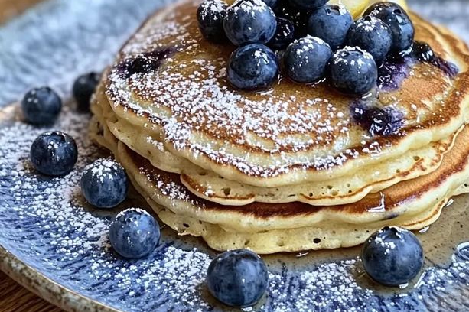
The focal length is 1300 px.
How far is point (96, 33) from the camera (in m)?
0.457
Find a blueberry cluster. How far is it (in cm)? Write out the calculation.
Location: (300, 27)
Edge pixels: (202, 4), (405, 50)
Span in pixels = sqrt((405 - 202)**2 + (50 - 4)**2) = 208 px
Physical span ~ 5.9 cm
Distance from the camera = focal length * physical span / span in pixels = 1300 * 5.9 / 208 = 36.9 cm
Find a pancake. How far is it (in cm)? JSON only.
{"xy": [277, 117], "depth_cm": 35.7}
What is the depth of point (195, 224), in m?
0.352
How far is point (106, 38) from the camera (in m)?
0.456
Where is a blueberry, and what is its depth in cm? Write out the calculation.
Location: (237, 277)
Edge pixels: (206, 276), (267, 279)
Span in pixels = sqrt((267 - 206)**2 + (279 - 276)**2) = 61 px
Physical span ~ 1.5 cm
Distance from the camera = focal length * physical span / span in pixels = 1300 * 1.5 / 61 = 32.0 cm
